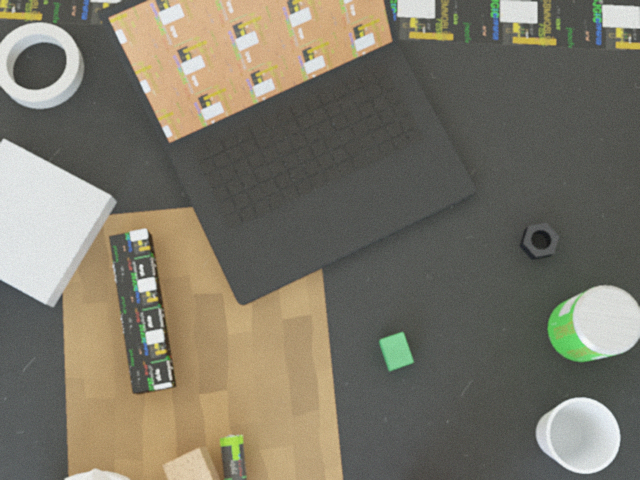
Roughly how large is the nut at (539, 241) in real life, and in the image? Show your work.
True span ≈ 4.4 cm
Edge pixels: (526, 228), (552, 254)
Apparent span = sqrt((552 - 526)^2 + (254 - 228)^2) = 37 px
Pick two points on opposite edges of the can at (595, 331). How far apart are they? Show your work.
True span ≈ 7.1 cm
Edge pixels: (586, 291), (602, 356)
Apparent span = sqrt((602 - 586)^2 + (356 - 291)^2) = 67 px
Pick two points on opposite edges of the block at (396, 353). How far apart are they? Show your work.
True span ≈ 3.7 cm
Edge pixels: (390, 336), (401, 366)
Apparent span = sqrt((401 - 390)^2 + (366 - 336)^2) = 32 px
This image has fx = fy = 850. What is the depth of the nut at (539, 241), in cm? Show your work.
Depth = focal length * true span / apparent span = 850 * 4.4 / 37 = 101.1 cm
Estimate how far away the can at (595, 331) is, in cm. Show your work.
Depth = focal length * true span / apparent span = 850 * 7.1 / 67 = 90.1 cm
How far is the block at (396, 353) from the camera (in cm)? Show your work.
Depth = focal length * true span / apparent span = 850 * 3.7 / 32 = 98.3 cm
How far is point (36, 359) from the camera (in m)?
1.001
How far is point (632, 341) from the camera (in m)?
0.899
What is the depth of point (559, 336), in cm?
96.6
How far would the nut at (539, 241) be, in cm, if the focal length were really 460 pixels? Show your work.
Depth = focal length * true span / apparent span = 460 * 4.4 / 37 = 54.7 cm
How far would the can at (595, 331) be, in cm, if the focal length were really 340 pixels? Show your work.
Depth = focal length * true span / apparent span = 340 * 7.1 / 67 = 36.0 cm
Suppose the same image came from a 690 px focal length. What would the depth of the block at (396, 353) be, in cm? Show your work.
Depth = focal length * true span / apparent span = 690 * 3.7 / 32 = 79.8 cm
